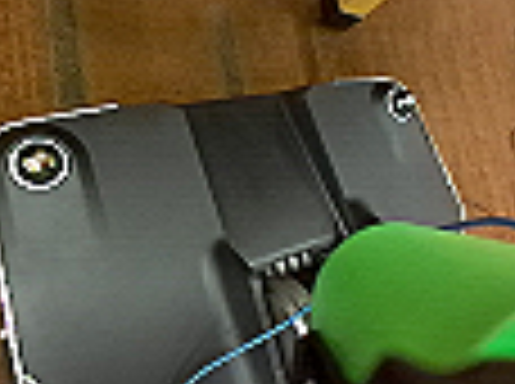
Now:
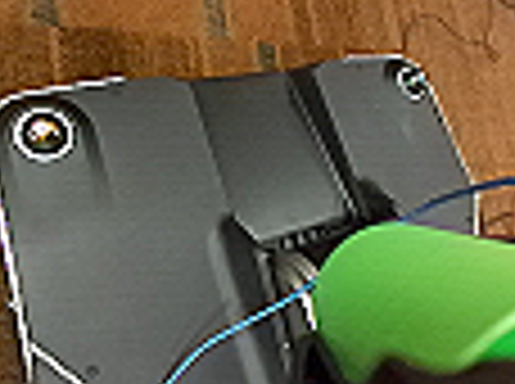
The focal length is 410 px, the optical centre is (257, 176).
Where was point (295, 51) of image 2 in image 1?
hidden
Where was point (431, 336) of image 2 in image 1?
on the gripper
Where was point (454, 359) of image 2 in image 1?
on the gripper
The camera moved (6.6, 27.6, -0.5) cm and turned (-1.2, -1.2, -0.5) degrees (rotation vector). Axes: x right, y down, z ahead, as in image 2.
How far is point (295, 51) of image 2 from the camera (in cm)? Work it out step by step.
Same point in image 1: hidden, so can't triangulate
Depth ≈ 94.2 cm
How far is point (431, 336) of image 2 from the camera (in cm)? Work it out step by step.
Same point in image 1: it moves with the camera, so can't triangulate
Depth ≈ 10.0 cm
